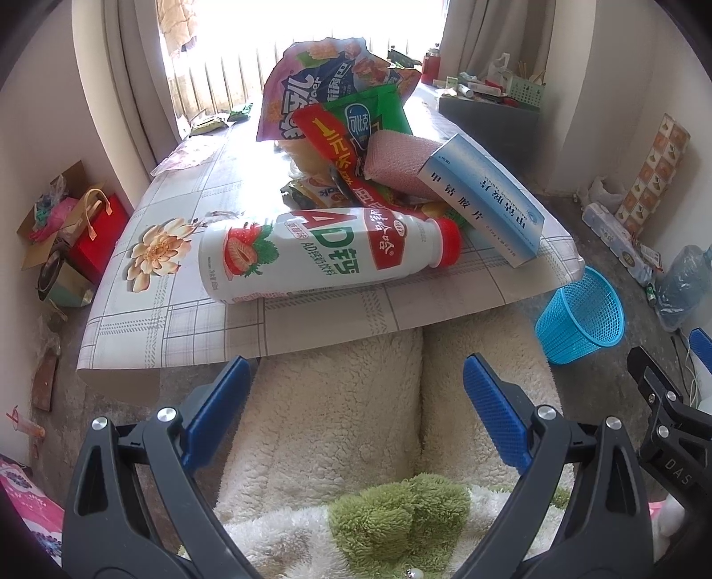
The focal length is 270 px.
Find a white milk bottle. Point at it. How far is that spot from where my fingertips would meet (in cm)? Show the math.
Where the fingertips would meet: pixel (357, 354), depth: about 13.1 cm
White milk bottle: pixel (321, 254), depth: about 18.1 cm
Ahead = object depth - fingertip depth = 18.1 - 13.1 = 5.0 cm
Right of the fingertips: about -2.5 cm
Down from the fingertips: about -5.4 cm
Straight-line distance = sqrt(ahead^2 + right^2 + down^2) = sqrt(5.0^2 + (-2.5)^2 + (-5.4)^2) = 7.8 cm
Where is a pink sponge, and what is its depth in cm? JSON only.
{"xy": [401, 163], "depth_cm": 24.3}
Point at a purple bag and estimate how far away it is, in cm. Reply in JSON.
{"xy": [321, 76], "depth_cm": 21.9}
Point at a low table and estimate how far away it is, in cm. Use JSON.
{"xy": [178, 321], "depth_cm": 20.6}
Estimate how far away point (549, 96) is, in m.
0.86
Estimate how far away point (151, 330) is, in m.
0.20
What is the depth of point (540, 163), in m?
1.10
